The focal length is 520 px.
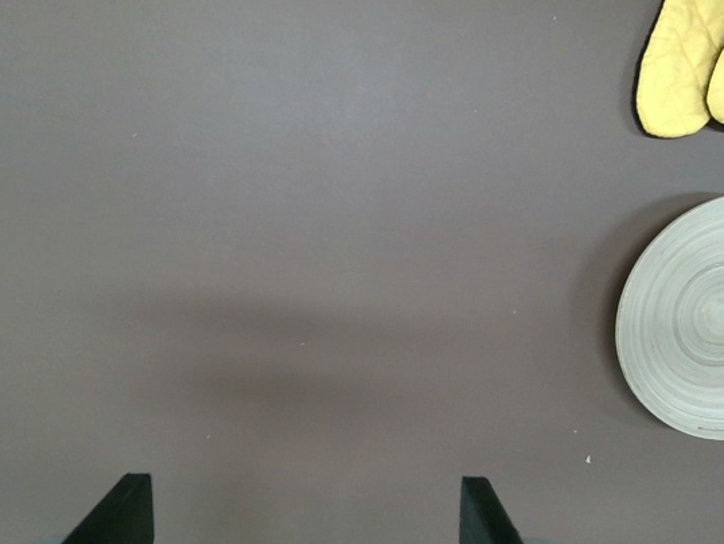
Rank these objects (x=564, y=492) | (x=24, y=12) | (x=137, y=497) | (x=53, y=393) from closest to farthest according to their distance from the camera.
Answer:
(x=137, y=497), (x=24, y=12), (x=53, y=393), (x=564, y=492)

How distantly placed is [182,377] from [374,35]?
1.449ft

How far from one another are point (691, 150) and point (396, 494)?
1.781 ft

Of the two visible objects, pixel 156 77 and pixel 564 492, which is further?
pixel 564 492

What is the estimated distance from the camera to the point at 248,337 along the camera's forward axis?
0.60 meters

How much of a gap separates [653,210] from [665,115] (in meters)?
0.11

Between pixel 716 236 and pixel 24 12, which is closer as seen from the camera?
pixel 24 12

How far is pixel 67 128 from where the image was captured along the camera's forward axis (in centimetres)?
55.1

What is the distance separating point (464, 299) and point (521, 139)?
19.2cm

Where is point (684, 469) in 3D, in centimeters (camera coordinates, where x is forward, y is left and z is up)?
(68.8, -42.3, -26.0)

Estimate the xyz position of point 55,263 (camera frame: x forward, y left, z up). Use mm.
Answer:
(573, 346, 10)

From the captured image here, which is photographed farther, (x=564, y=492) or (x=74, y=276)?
(x=564, y=492)

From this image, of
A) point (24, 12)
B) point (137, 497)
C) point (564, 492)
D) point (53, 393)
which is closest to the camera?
point (137, 497)

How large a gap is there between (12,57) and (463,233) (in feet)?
1.71

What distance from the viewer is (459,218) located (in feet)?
1.98

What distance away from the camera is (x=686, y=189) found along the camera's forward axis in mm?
623

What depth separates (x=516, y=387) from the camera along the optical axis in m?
0.65

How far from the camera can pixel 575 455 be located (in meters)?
0.67

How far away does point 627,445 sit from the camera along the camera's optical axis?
67.6 centimetres

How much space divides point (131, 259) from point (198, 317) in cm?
9.9

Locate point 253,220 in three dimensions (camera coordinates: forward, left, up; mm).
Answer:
(575, 120, 57)

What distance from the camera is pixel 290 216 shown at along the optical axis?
0.58 meters

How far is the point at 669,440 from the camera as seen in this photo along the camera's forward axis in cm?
67.9
